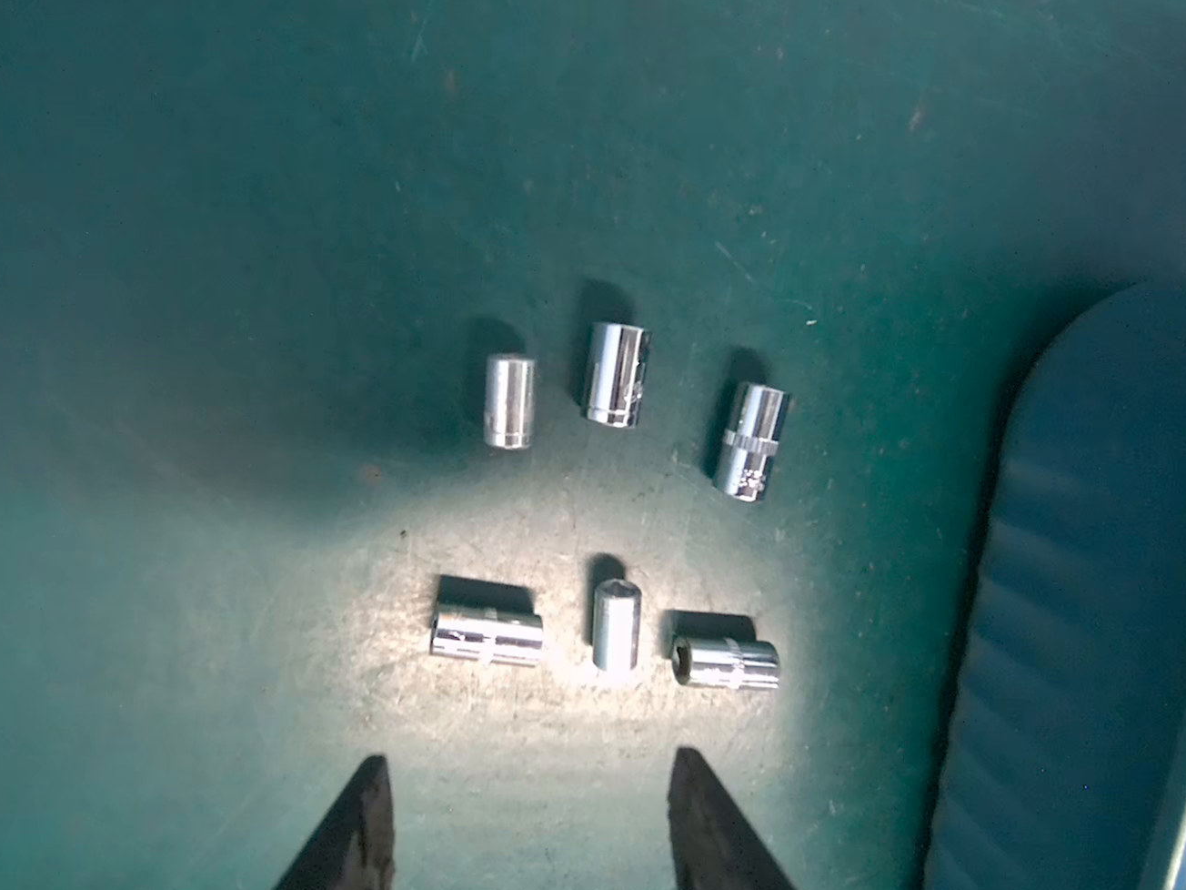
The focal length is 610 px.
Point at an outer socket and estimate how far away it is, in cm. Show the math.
Pixel: (714, 662)
Edges: (672, 661), (779, 667)
Apparent span = sqrt((779 - 672)^2 + (667 - 661)^2) = 107 px
Real span: about 2.7 cm
Depth = focal length * real span / apparent span = 610 * 2.7 / 107 = 15.4 cm
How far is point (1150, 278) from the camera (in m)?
0.161
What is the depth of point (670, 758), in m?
0.166
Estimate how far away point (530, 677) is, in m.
0.154
